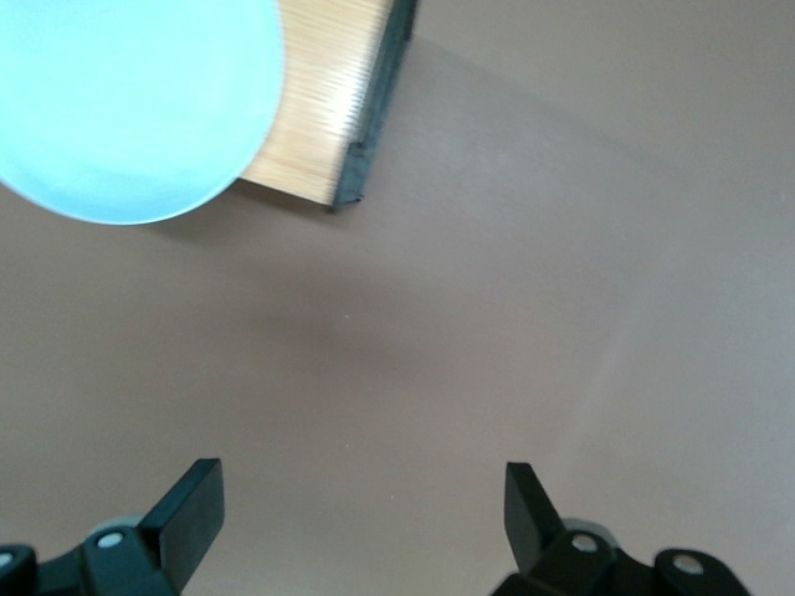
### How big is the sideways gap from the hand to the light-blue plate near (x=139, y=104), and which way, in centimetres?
left: 13.6 centimetres

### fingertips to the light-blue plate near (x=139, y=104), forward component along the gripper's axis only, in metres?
approx. 0.127 metres

